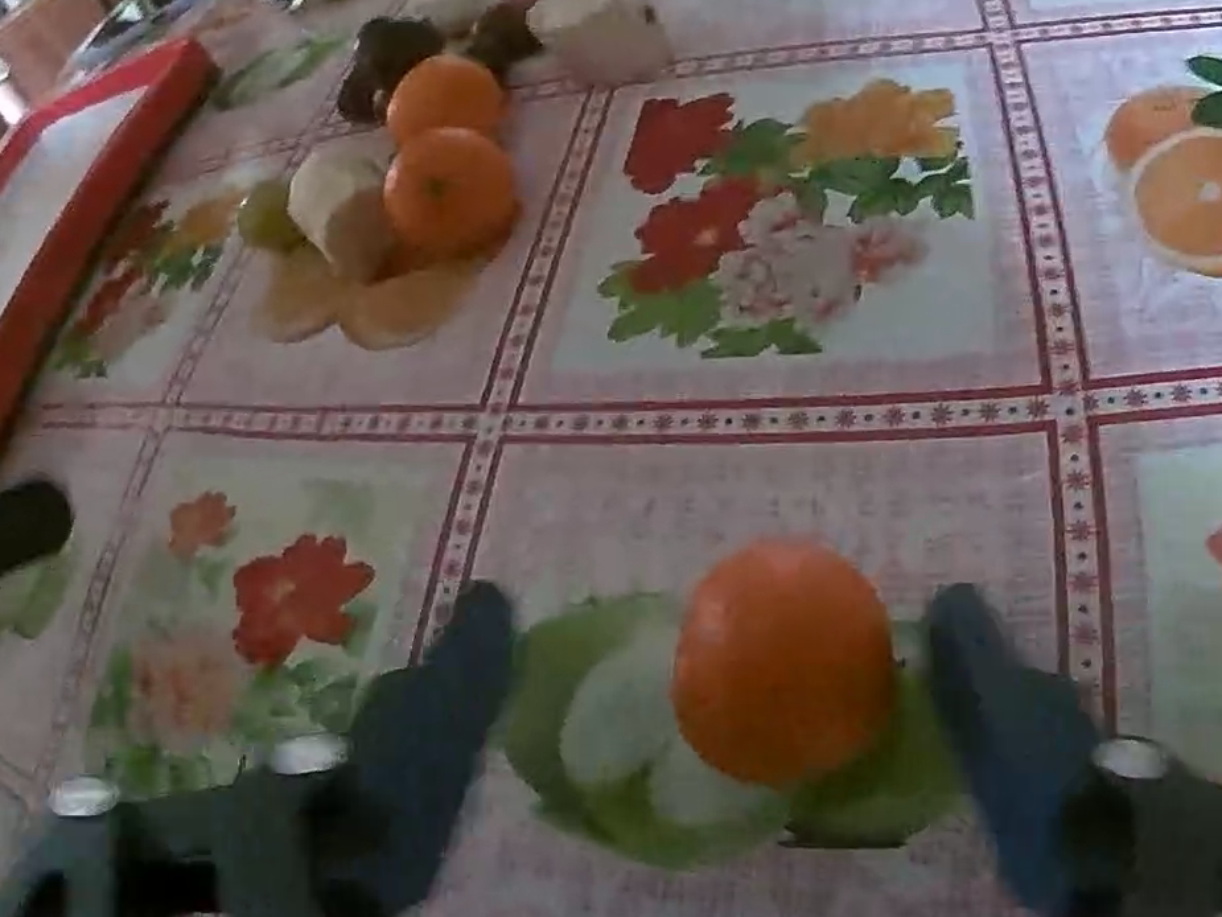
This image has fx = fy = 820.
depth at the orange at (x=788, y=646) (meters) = 0.103
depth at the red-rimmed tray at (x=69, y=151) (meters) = 0.356
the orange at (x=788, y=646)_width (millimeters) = 31
